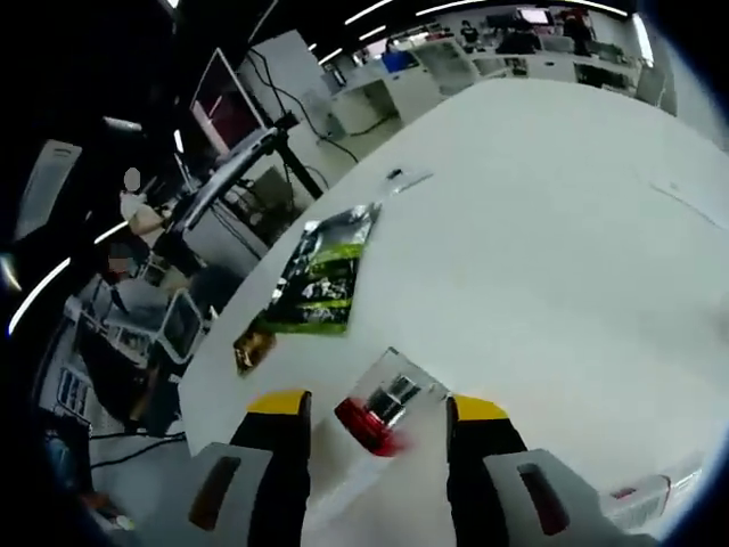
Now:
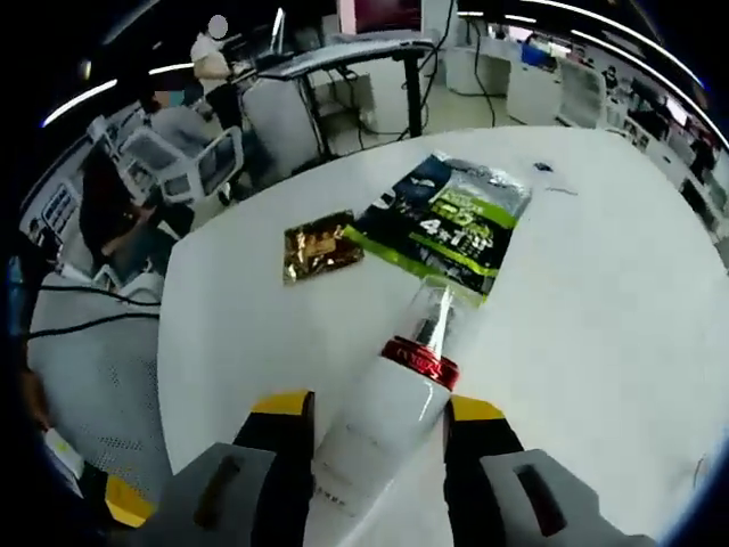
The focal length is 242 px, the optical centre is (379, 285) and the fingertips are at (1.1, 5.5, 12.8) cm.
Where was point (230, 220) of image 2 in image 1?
[204, 350]
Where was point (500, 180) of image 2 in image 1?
[356, 215]
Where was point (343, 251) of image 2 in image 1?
[266, 339]
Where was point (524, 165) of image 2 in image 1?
[380, 184]
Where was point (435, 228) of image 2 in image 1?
[311, 290]
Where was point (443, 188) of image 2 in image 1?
[313, 254]
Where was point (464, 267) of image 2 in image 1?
[332, 308]
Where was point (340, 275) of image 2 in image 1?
[269, 356]
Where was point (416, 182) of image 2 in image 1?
[297, 261]
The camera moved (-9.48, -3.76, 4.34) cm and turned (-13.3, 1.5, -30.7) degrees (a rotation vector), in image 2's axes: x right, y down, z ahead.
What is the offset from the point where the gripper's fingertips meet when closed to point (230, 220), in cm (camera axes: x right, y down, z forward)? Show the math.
In image 1: (204, 350)
Lens distortion: too large to triangulate
Estimated depth ≈ 22.3 cm
Right of the camera ≈ -16.4 cm
Down from the camera ≈ -7.2 cm
Offset = (right, down, depth) - fingertips = (-16.4, -7.2, 22.3) - (1.1, 5.5, 12.8) = (-17.5, -12.7, 9.5) cm
If I closed now, would that point be between the fingertips? no
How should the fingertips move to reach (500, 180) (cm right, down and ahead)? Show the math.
In image 1: (356, 215)
Lens distortion: too large to triangulate
Estimated depth ≈ 20.3 cm
Right of the camera ≈ 12.1 cm
Down from the camera ≈ -10.5 cm
Offset = (right, down, depth) - fingertips = (12.1, -10.5, 20.3) - (1.1, 5.5, 12.8) = (11.0, -16.0, 7.5) cm
If I closed now, would that point be between the fingertips? no
